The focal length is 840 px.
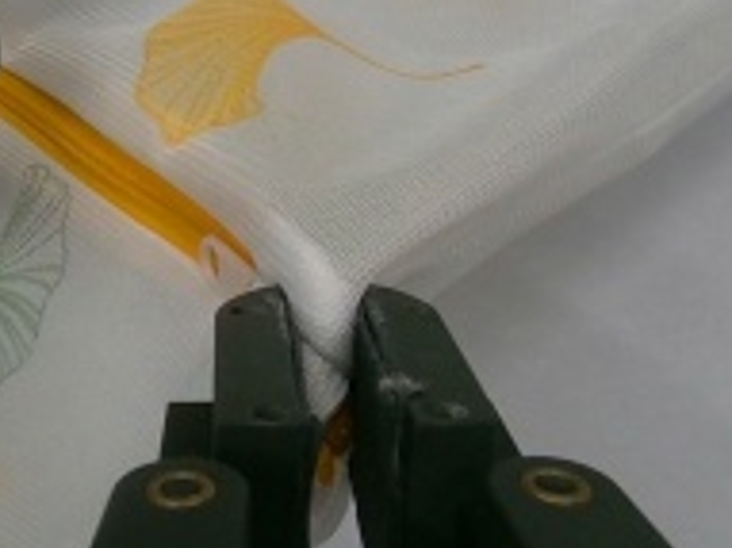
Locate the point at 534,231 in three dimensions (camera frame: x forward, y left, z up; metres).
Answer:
(0.181, -0.035, 0.008)

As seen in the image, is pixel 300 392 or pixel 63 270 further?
pixel 63 270

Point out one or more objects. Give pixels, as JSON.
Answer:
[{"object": "orange zipper", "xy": [101, 166]}, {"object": "mesh laundry bag", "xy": [534, 105]}]

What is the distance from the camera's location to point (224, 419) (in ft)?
0.244

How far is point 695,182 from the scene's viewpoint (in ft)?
0.601

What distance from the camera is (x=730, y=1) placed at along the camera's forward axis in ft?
0.594

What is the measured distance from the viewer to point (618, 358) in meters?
0.167

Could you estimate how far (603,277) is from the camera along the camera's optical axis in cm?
17.4

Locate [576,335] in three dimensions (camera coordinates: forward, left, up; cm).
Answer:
(16.9, -4.1, -1.2)

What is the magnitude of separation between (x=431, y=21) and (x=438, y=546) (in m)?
0.148

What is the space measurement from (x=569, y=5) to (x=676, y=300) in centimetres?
7.1

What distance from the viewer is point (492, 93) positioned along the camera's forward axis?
0.145 meters

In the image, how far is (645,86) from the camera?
163 millimetres

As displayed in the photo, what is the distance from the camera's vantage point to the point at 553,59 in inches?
6.05

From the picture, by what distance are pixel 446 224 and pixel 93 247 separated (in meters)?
0.093

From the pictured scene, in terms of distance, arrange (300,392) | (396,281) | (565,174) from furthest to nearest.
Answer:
(565,174), (396,281), (300,392)

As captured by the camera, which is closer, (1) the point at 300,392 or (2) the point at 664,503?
(1) the point at 300,392
